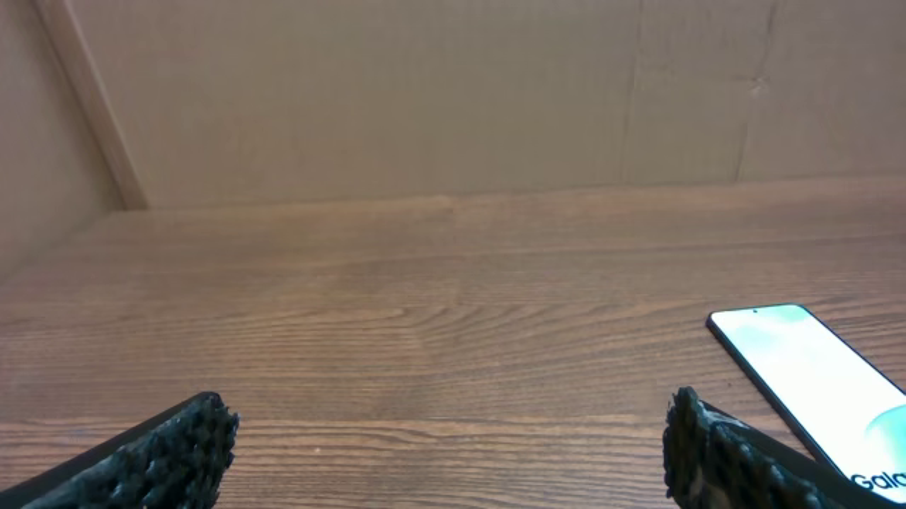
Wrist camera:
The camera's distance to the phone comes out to 28 cm.
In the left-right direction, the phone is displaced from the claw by 24 cm to the right.
